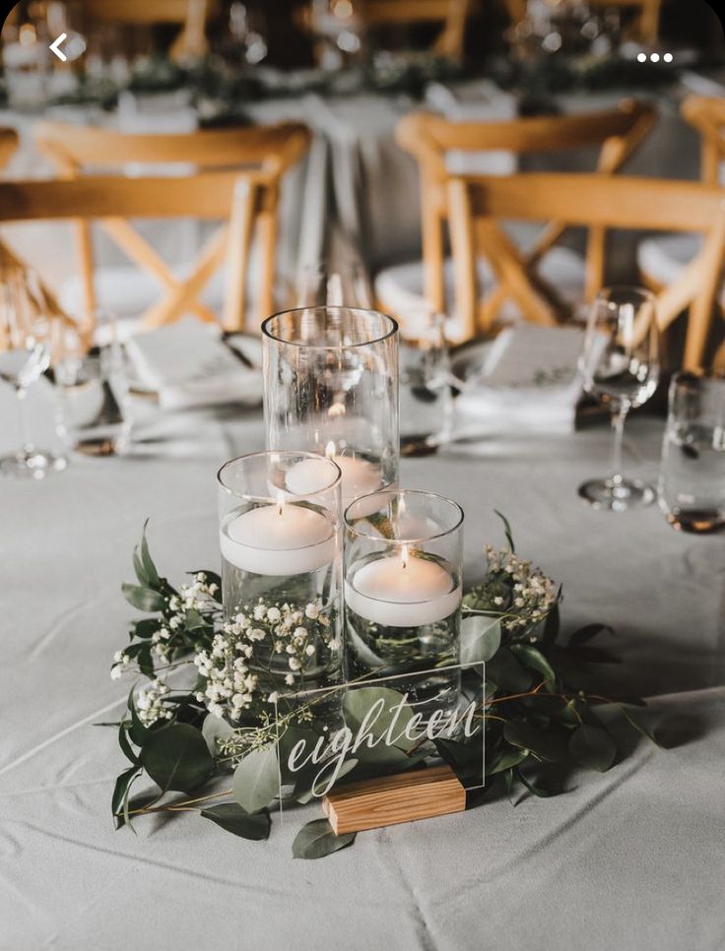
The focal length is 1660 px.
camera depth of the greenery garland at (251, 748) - 44in
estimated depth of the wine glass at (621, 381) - 63in
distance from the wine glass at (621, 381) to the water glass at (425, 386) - 8in
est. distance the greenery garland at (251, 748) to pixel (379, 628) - 5in
